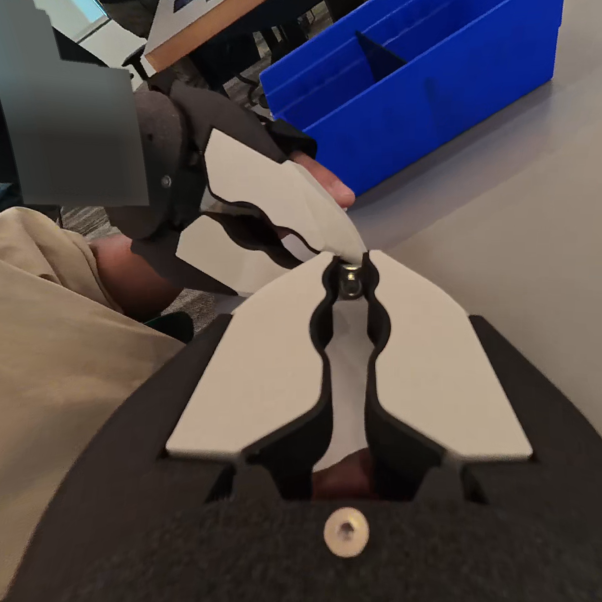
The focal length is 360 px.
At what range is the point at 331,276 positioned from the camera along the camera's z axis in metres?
0.12

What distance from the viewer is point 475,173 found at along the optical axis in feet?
1.06

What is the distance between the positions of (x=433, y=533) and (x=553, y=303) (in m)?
0.24

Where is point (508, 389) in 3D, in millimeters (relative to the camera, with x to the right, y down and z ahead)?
(43, 18, 70)

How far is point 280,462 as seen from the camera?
7.2 centimetres

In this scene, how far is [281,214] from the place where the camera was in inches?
6.07

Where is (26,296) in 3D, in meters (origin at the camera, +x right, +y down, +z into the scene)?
(-0.210, -0.006, 0.316)

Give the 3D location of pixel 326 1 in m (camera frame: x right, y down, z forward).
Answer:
(0.054, -0.598, 0.686)

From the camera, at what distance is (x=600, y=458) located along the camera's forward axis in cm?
5.7

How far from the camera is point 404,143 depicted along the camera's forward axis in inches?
13.93

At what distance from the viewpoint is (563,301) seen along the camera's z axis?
0.22m

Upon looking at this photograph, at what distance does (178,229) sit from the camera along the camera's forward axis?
19.2 cm

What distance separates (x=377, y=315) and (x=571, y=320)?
0.648ft

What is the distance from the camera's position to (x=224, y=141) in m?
0.16
